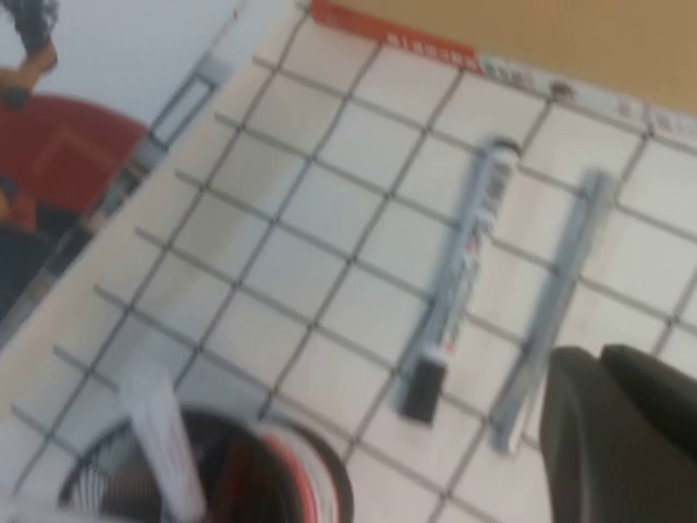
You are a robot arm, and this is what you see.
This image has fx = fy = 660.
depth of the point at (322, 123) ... 35.6 cm
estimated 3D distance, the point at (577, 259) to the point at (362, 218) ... 10.6 cm
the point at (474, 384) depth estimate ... 30.6 cm
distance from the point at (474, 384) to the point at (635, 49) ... 17.0 cm
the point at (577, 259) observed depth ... 30.7 cm
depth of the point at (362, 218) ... 33.9 cm
